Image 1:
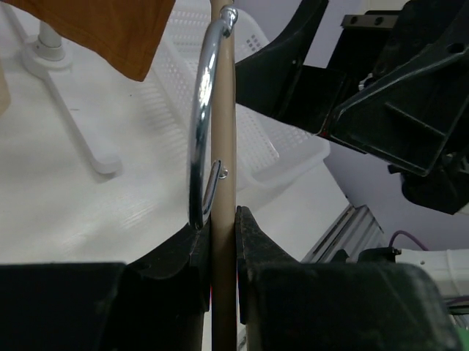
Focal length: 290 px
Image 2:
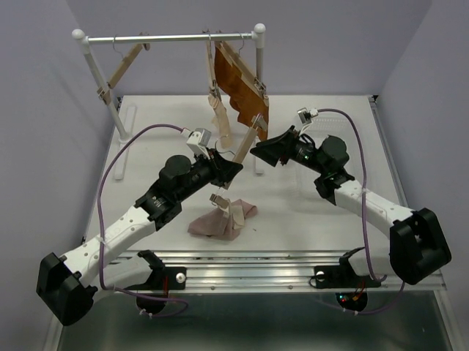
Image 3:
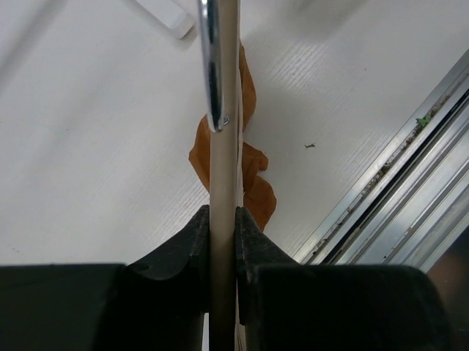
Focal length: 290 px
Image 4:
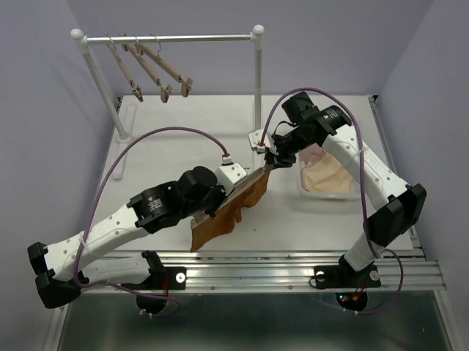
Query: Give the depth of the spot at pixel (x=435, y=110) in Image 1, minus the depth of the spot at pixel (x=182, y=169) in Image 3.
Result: -207 mm
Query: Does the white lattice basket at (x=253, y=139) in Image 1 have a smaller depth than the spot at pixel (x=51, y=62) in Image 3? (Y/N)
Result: N
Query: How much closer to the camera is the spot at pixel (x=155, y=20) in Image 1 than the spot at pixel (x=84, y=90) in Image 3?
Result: 126 mm
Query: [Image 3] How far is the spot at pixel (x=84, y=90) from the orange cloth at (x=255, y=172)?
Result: 257 mm
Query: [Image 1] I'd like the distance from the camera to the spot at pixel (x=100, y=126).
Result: 405 mm
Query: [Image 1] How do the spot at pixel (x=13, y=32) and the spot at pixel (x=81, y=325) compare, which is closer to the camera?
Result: the spot at pixel (x=81, y=325)
